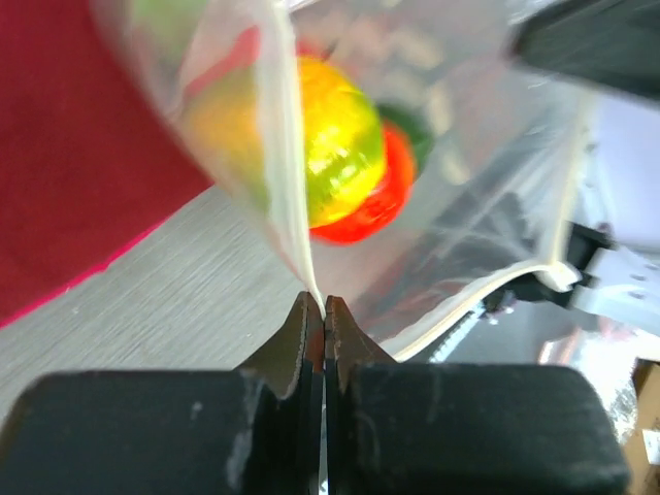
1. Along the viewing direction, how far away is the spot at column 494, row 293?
22.3 inches
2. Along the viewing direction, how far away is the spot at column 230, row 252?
14.1 inches
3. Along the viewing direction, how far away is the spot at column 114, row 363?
12.7 inches
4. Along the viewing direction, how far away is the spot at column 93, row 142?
10.3 inches
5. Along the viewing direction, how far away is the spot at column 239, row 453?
1.2 inches
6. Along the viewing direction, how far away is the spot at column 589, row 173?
26.0 inches
